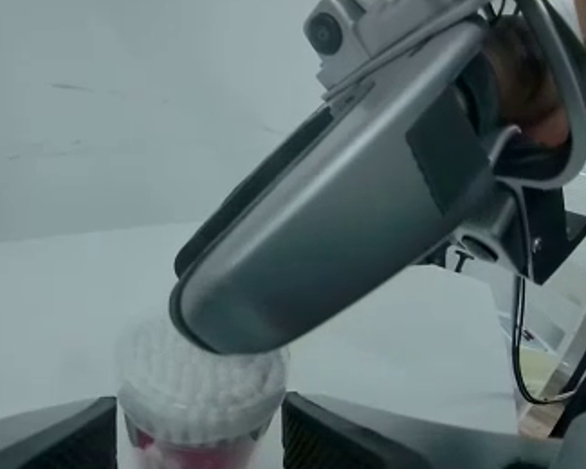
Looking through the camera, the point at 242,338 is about 0.060 m away.
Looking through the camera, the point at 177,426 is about 0.053 m away.
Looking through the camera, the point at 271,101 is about 1.030 m away.
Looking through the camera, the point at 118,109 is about 0.556 m away.
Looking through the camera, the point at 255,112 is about 0.970 m away.
